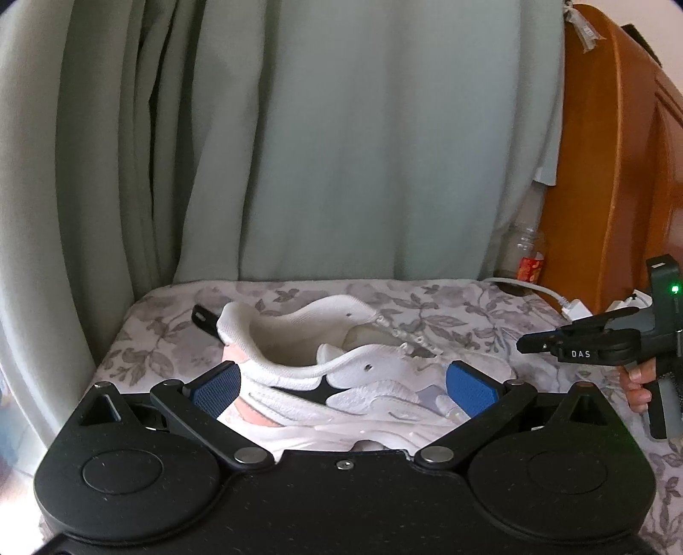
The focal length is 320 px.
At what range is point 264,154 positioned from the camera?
1.223ft

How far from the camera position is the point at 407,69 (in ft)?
1.11

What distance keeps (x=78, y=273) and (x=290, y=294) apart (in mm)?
280

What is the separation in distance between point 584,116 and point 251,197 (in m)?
0.53

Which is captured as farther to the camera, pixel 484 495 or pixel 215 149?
pixel 215 149

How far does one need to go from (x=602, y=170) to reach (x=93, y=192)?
65.7cm

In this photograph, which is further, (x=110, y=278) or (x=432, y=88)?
(x=432, y=88)

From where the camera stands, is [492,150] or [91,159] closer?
[91,159]

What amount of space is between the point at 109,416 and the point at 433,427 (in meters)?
0.21

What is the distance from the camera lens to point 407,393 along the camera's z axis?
0.20 meters

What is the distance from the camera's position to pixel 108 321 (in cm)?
31.4

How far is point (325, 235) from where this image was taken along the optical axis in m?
0.44

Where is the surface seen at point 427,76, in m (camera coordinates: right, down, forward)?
(0.108, -0.277, 0.347)

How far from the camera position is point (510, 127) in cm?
36.9

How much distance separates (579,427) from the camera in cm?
5.6

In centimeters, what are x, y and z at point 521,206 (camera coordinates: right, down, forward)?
(29.3, -13.1, 46.7)

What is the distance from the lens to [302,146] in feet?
1.19

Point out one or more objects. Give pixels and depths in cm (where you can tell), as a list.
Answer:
- wooden board (619, 171)
- white sneaker (342, 376): 17.7 cm
